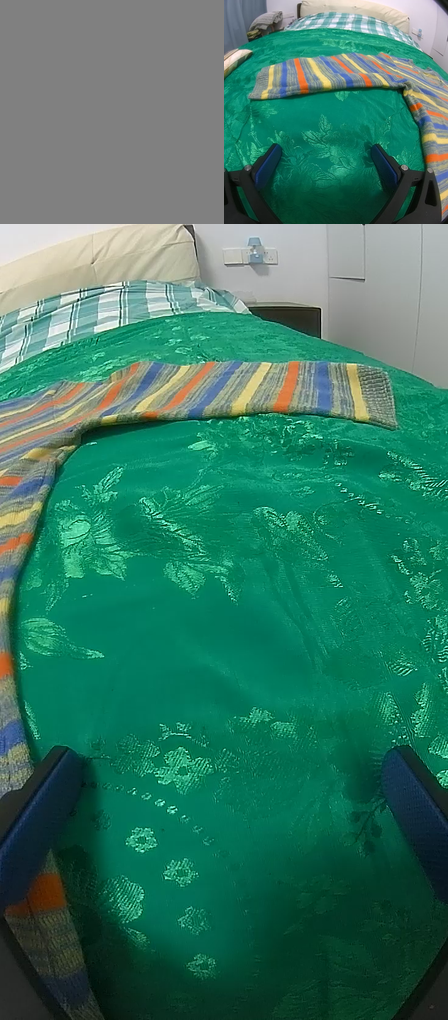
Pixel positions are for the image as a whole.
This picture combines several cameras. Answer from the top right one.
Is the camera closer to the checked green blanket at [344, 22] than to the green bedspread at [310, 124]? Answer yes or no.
No.
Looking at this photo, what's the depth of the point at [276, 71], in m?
~0.163 m.
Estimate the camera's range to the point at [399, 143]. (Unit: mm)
~110 mm.
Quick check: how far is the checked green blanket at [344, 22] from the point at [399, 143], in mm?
~1296 mm.
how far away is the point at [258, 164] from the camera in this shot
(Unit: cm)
~5.3 cm.
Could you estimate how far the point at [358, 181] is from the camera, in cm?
~8.4 cm.
